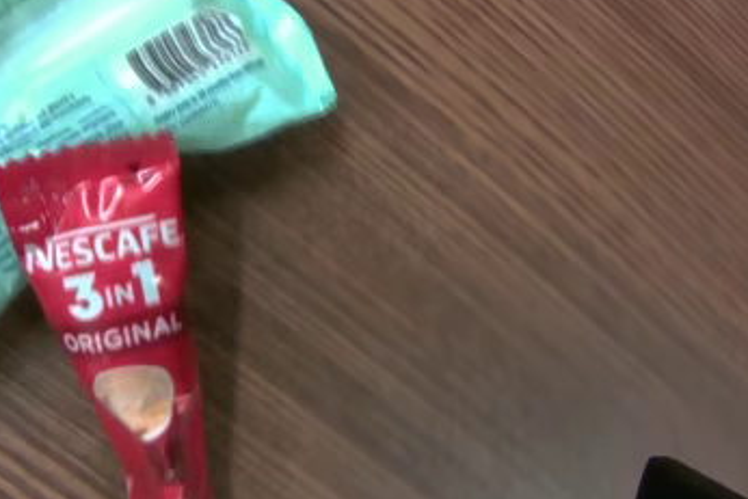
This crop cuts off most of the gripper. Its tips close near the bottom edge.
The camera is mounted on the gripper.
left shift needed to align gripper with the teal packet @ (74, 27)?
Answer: yes
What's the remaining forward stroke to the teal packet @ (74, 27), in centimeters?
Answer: about 6.7 cm
